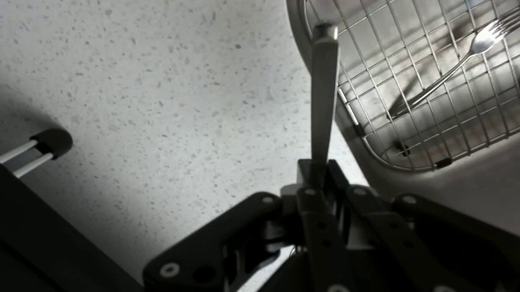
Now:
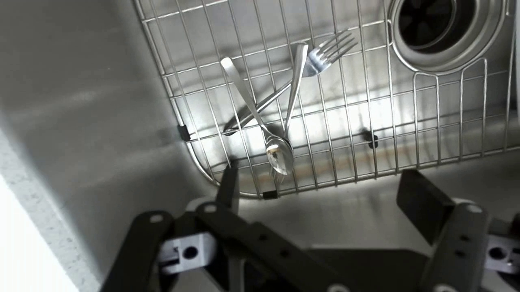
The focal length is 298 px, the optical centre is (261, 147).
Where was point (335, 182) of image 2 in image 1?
[507, 134]
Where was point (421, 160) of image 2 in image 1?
out of view
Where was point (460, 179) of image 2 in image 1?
out of view
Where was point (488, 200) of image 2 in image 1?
out of view
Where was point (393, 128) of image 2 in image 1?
out of view
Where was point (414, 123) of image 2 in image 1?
out of view
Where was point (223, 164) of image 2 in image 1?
[395, 147]
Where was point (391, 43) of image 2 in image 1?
out of view
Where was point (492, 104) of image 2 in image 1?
out of view
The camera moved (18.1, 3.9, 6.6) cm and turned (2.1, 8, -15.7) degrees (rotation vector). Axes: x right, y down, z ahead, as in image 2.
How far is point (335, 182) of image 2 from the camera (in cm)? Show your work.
Same point in image 1: (507, 134)
Lens distortion: small
Corrected for the turn = (507, 134) rotated by (-2.1, -8, 15.7) degrees = (439, 201)
Shift in x = 439 - 335 = 104 px
Pixels from centre = 439 - 261 = 178 px
Depth = (focal length × move right - pixels from centre × move ahead) / shift = (298 × 18.1 - 178 × 6.6) / 104 = (5393.8 - 1174.8) / 104 = 4219 / 104 = 40.6 cm
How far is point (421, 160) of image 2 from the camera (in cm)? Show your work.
Same point in image 1: out of view, so can't triangulate
Estimated depth ≈ 39.7 cm
